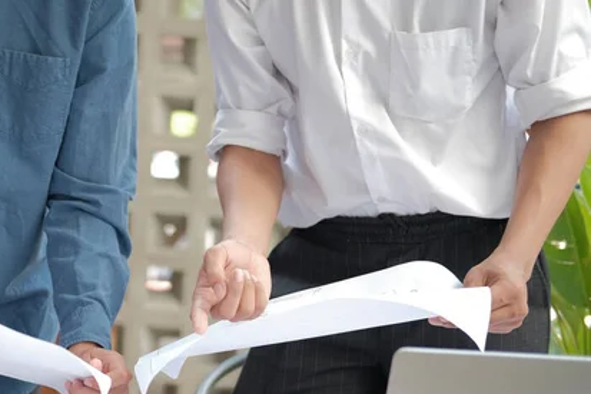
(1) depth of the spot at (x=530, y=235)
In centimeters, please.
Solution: Approximately 188 centimeters.
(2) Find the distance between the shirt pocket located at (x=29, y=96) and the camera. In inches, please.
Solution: Somewhere near 80 inches.
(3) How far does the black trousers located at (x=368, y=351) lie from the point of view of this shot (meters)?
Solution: It's 2.05 meters away.
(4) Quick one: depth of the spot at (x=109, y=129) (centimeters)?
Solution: I'd say 206 centimeters.
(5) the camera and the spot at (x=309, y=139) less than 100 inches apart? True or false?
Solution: true
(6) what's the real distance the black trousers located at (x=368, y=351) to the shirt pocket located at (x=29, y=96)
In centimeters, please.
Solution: About 54 centimeters apart.
